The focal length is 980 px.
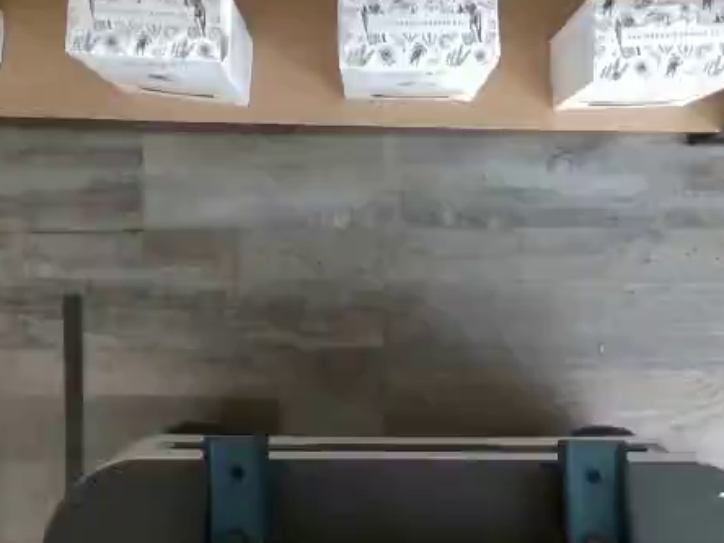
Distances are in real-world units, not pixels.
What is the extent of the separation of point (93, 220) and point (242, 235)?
6.07 inches

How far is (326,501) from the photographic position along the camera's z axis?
0.680 meters

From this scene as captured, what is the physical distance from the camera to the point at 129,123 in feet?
3.309

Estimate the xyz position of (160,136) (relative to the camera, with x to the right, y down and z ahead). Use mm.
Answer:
(-208, -139, 1008)

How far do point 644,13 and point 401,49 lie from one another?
18.5 centimetres

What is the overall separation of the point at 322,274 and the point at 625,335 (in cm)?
31.1

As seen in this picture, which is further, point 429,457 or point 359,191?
point 359,191

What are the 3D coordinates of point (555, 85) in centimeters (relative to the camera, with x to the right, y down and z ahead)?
(17.6, -16.9, 89.5)

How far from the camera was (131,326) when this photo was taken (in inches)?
39.71

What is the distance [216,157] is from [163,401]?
0.842 feet

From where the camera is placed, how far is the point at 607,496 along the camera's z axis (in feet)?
2.139

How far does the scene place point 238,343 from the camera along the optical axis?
1.006 meters

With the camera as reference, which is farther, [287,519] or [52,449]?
[52,449]

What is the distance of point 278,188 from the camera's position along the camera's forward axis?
1.004m

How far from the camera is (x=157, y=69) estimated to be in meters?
0.791

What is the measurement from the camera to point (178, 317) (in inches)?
39.66

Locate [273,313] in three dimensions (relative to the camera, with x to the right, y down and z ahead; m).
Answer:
(-0.091, 0.043, 1.005)

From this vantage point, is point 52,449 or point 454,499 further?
point 52,449

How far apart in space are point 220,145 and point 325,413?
29.4cm

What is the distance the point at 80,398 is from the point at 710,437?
0.637 meters

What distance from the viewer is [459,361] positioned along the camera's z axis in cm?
100.0
